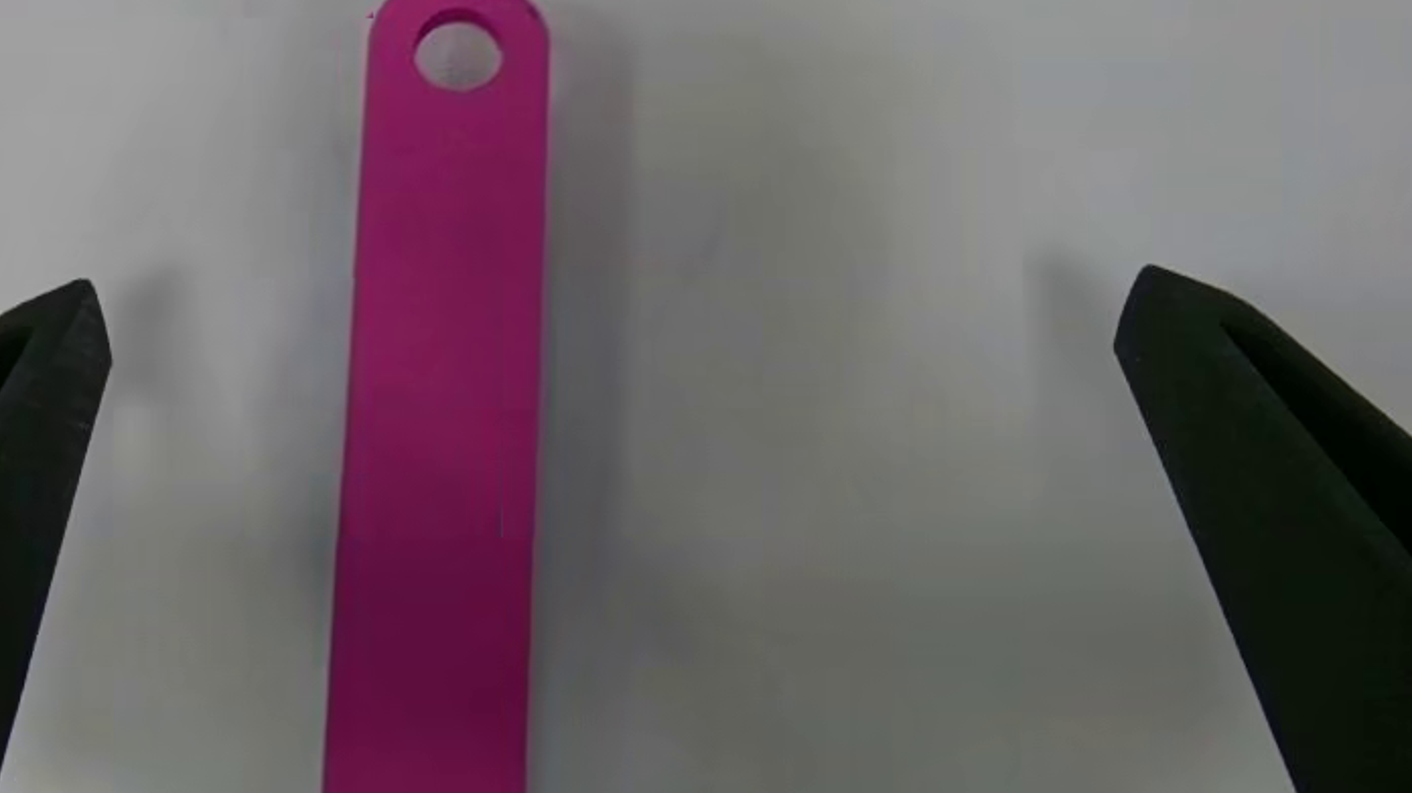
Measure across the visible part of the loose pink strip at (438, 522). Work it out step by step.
True size ≈ 2.0 cm
Endpoints: (337, 519), (533, 526)
Size in pixels = √((533 − 337)² + (526 − 519)²) = 196 px
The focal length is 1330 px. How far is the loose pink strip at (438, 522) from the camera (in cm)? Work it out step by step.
Depth = focal length × true size / size in pixels = 1330 × 2.0 / 196 = 13.6 cm
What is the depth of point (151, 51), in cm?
15.7
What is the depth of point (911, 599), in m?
0.149
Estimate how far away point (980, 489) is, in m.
0.152
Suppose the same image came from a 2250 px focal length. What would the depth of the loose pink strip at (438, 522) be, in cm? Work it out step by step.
Depth = focal length × true size / size in pixels = 2250 × 2.0 / 196 = 23.0 cm
